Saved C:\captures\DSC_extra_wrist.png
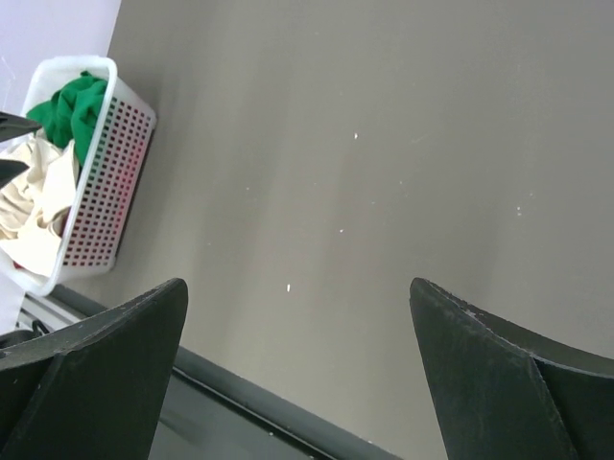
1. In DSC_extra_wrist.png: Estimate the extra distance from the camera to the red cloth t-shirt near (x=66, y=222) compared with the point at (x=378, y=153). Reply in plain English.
Roughly 11.5 centimeters.
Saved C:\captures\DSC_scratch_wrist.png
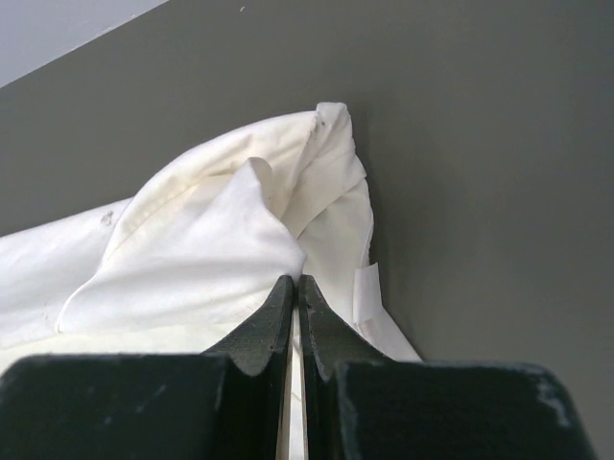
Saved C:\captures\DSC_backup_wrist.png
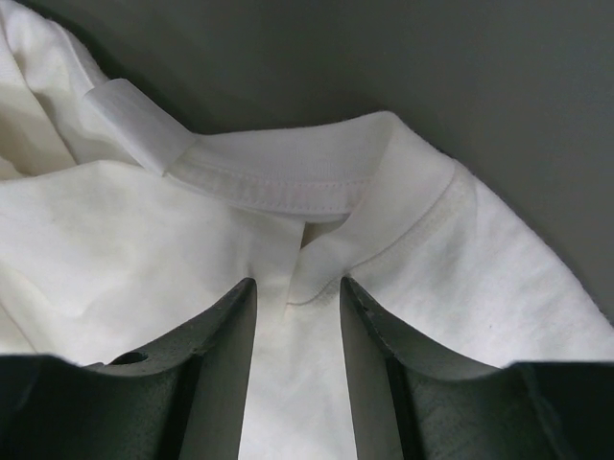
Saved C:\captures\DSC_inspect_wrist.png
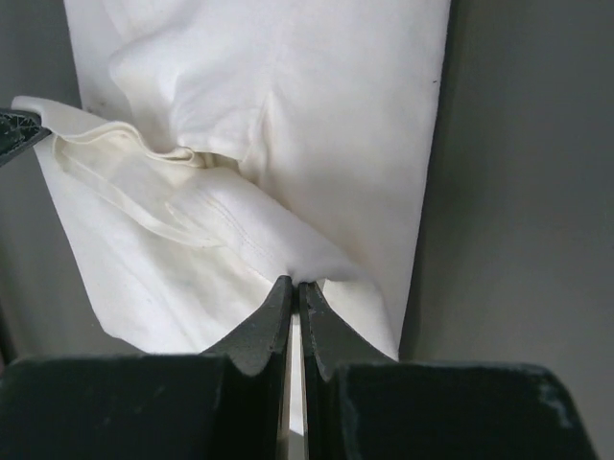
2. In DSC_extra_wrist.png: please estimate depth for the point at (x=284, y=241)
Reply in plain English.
Its depth is about 44.4 centimeters.
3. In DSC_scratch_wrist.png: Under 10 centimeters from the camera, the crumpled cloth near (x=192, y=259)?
no
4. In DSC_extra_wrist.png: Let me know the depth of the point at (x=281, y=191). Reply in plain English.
Roughly 45.8 centimeters.
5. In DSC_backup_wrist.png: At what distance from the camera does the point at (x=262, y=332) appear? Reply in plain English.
It's 17.2 centimeters away.
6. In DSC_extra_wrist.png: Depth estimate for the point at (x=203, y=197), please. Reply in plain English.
Approximately 52.6 centimeters.
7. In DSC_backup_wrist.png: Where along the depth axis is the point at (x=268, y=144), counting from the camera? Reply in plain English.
12.4 centimeters from the camera.
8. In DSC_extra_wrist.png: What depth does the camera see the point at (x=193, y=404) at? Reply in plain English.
Approximately 47.3 centimeters.
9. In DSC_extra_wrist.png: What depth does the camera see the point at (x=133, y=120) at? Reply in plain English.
About 56.2 centimeters from the camera.
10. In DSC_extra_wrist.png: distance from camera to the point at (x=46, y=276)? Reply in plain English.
Roughly 55.5 centimeters.
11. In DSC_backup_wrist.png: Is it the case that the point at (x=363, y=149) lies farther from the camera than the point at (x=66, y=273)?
no
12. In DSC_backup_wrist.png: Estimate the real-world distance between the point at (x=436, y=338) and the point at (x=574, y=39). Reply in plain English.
Just about 10.6 centimeters.
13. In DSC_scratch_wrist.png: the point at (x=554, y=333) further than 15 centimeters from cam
yes
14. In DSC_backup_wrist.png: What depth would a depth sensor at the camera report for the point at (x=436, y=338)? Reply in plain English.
About 14.7 centimeters from the camera.
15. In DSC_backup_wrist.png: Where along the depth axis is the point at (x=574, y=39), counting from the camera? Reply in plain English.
Its depth is about 9.4 centimeters.
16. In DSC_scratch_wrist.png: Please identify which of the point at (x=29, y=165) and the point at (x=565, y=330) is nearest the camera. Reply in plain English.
That's the point at (x=565, y=330).
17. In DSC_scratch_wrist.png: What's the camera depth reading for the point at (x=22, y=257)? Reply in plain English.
Close to 36.7 centimeters.
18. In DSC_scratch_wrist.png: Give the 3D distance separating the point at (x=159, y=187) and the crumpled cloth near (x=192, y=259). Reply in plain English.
I'd say 8.0 centimeters.
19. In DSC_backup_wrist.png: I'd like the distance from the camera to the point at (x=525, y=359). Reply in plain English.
14.1 centimeters, roughly.
